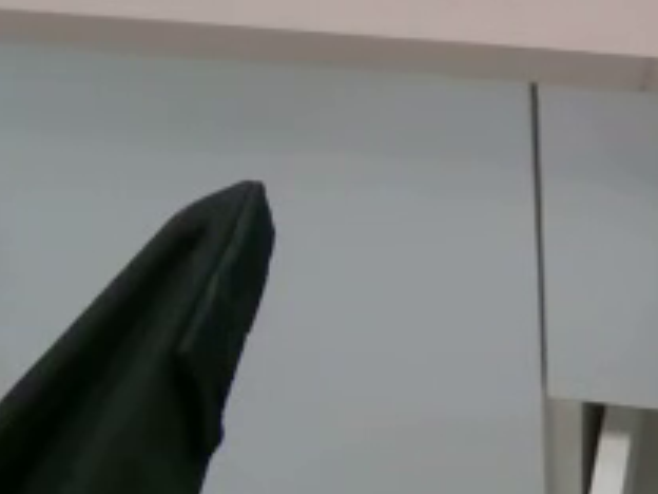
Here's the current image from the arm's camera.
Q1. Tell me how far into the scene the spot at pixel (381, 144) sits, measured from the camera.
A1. 19.3 in

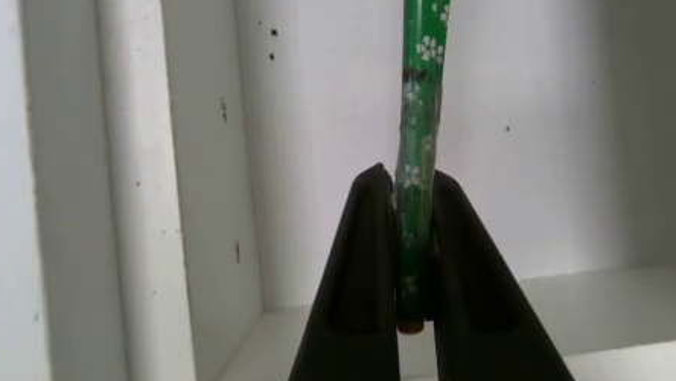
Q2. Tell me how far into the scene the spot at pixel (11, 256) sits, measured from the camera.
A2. 4.3 in

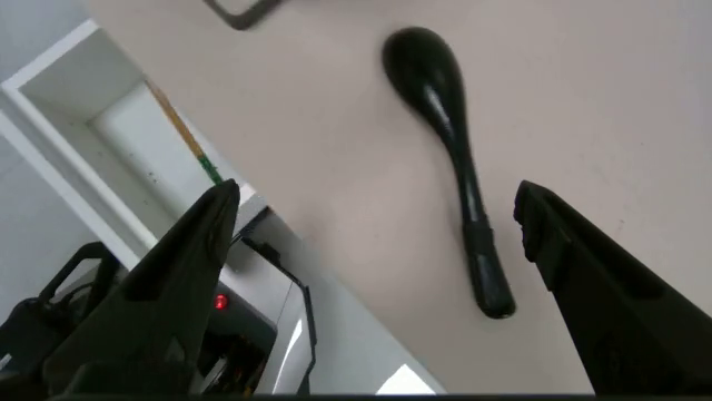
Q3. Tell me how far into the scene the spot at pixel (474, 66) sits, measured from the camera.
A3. 8.5 in

